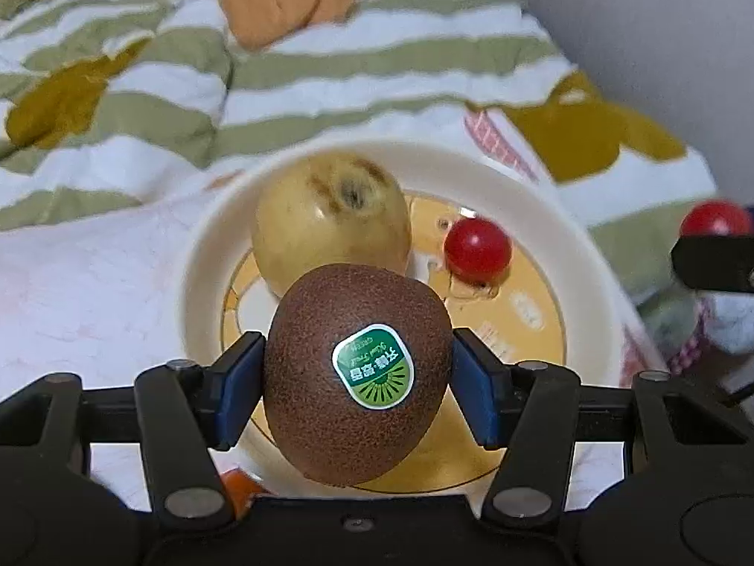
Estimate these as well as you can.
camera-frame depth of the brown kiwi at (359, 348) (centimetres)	13.1
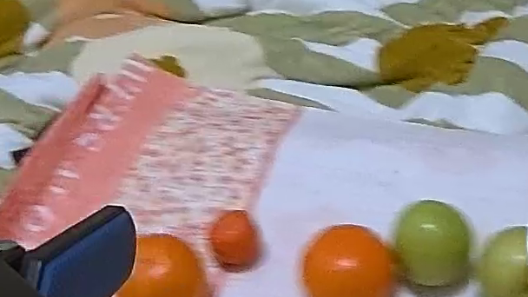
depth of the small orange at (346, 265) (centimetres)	36.6
